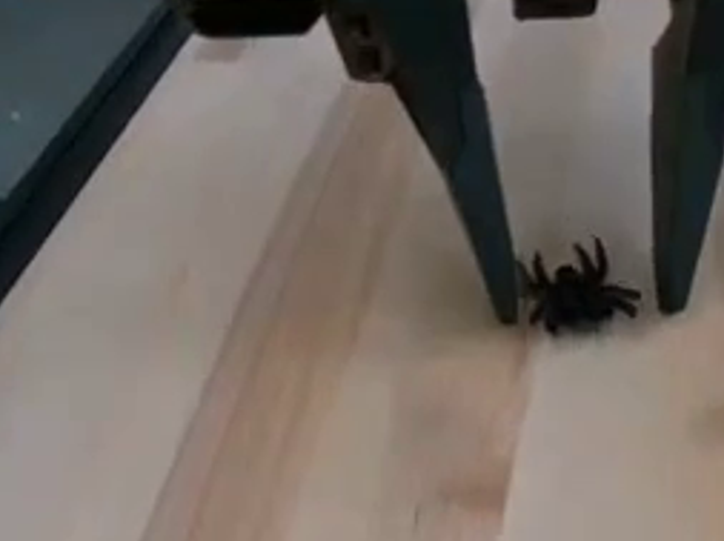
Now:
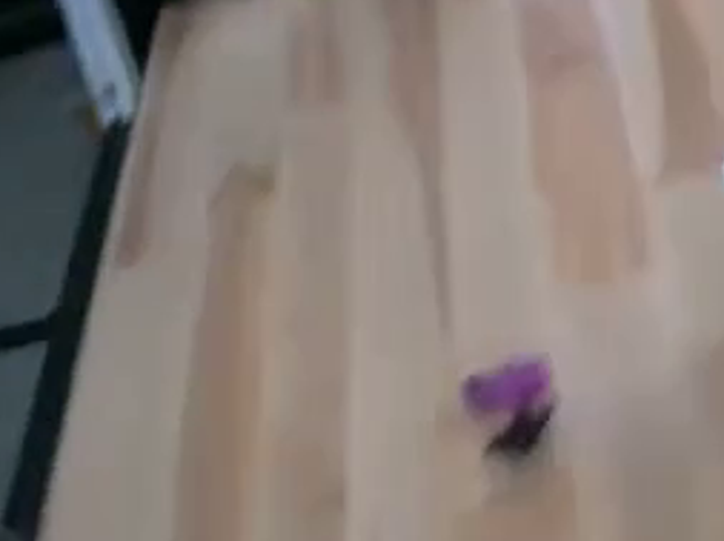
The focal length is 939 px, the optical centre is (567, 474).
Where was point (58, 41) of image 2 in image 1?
out of view
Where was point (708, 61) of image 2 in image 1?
out of view
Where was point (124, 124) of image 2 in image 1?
out of view
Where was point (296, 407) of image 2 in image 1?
[441, 323]
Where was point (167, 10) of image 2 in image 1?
out of view
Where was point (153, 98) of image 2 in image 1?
out of view
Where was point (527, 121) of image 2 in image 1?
out of view
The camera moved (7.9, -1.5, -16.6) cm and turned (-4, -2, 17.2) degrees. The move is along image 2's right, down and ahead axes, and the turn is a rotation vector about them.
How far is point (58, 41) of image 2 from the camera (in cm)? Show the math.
In image 1: out of view, so can't triangulate
Depth by eye: about 61.1 cm
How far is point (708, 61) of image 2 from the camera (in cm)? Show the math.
In image 1: out of view, so can't triangulate
Depth by eye: about 43.6 cm
